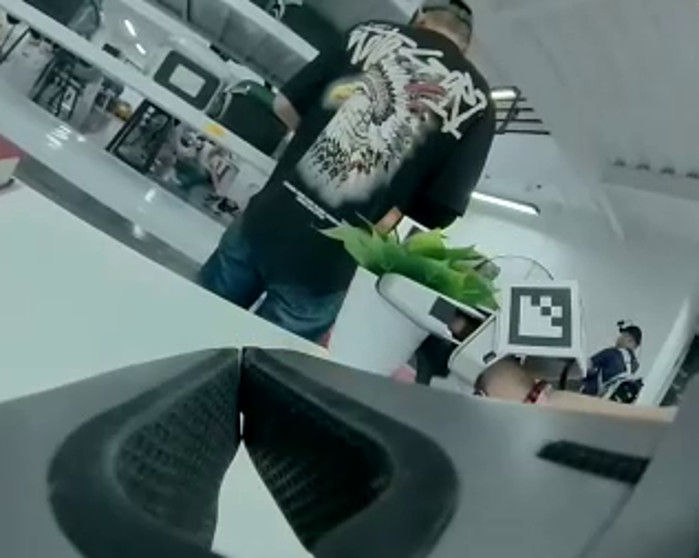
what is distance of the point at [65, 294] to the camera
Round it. 10 inches
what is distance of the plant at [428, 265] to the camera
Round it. 14 inches
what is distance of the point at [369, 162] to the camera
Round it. 28 inches
